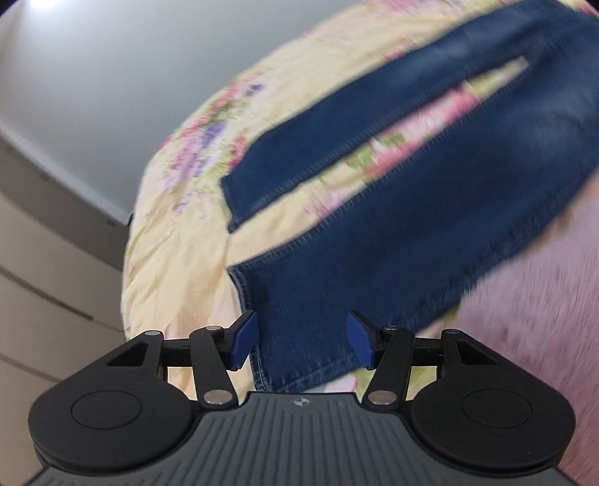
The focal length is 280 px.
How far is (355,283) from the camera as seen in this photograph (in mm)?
239

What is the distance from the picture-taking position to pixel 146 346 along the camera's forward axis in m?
0.083

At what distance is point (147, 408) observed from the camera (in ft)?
0.165

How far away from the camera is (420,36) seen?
1.319 ft

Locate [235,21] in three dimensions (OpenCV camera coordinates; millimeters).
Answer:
(-459, -1609, 1415)

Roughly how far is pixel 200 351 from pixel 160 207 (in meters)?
0.604

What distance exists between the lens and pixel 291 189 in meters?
0.361

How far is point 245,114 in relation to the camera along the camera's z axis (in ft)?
1.978

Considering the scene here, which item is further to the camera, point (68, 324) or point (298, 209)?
point (68, 324)

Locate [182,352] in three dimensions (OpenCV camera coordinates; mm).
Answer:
(-43, 37, 88)

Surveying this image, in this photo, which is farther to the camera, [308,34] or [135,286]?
[308,34]

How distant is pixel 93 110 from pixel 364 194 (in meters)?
2.633

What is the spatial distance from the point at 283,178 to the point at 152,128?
2.276m

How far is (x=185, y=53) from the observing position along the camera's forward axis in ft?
5.057

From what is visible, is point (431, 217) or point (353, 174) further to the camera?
point (353, 174)

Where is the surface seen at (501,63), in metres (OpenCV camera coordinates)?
(0.304, -0.282, 0.261)

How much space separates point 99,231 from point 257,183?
273.7 centimetres

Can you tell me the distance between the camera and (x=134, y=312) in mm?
411

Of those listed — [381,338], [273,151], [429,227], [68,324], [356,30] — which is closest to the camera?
[381,338]

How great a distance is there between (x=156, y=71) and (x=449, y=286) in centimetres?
235.2

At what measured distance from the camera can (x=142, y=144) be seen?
6.888 ft

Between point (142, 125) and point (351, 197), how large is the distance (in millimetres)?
2424

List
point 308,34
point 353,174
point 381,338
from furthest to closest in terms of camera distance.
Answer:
point 308,34 > point 353,174 > point 381,338
